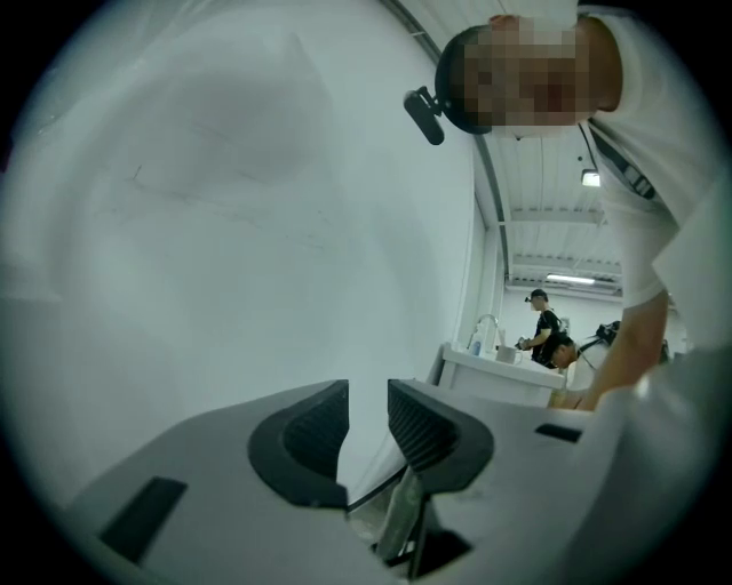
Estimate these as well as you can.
Input: Give me the depth of pixel x=379, y=329. In inches, please.
Output: 16.4 inches
Input: distance camera pixel x=483, y=198
In inches, please.
Output: 75.4 inches
Input: Say how far pixel x=483, y=198 is from pixel x=482, y=213. In inches, please.
Output: 12.6 inches
Input: Is pixel x=410, y=171 nearer the camera than pixel x=527, y=315 is?
Output: Yes
Input: What's the distance from my viewpoint to pixel x=231, y=288 (inches)?
Output: 7.6 inches
Input: Say how far pixel x=231, y=288 is from pixel x=379, y=329. In inches, please.
Output: 12.6 inches
Input: So how far away from us is pixel x=431, y=375 in this picture (inches)?
Output: 28.4 inches
Input: How far back from the lens is pixel x=482, y=213 (inches)?
Output: 86.0 inches
